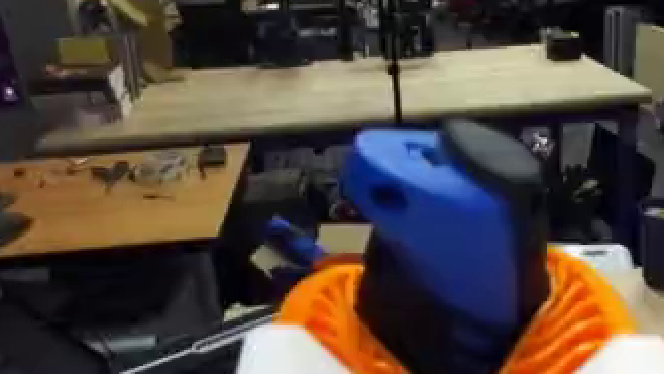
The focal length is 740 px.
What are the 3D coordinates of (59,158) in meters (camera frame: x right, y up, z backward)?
(-0.811, 0.082, -2.388)

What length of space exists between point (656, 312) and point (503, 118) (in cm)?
148.9

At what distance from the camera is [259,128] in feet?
8.048

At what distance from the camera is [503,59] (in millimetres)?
2935

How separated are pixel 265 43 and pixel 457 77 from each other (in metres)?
1.026

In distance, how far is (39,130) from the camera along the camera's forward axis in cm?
270.4

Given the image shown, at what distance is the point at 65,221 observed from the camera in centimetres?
171.8

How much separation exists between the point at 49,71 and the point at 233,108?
648mm

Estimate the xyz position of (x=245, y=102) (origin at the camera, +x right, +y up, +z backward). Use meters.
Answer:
(-0.310, 0.311, -2.812)

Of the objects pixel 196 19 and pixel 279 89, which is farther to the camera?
pixel 196 19

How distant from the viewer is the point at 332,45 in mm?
3714

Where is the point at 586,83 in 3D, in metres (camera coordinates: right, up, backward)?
(0.868, 0.355, -2.445)

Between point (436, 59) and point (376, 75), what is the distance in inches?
10.20

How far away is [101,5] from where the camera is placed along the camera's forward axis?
3.730m

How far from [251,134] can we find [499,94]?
82.4 cm

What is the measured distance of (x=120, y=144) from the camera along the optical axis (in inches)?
98.70

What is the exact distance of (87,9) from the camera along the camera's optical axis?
147.41 inches

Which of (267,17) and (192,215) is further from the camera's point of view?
(267,17)

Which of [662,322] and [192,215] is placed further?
[192,215]

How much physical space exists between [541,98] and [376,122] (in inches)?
21.46

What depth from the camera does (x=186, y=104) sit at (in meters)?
2.861

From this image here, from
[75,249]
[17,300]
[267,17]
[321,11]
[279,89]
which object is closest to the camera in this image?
[17,300]

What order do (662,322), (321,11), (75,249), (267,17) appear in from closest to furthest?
(662,322) → (75,249) → (267,17) → (321,11)
